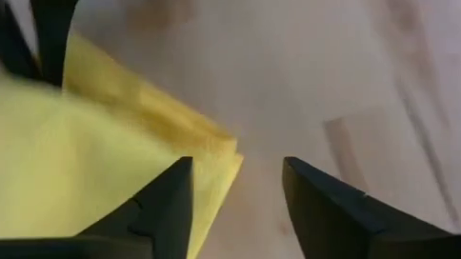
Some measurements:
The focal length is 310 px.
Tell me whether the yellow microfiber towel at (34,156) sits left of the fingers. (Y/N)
Y
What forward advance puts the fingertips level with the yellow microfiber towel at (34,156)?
~1.0in
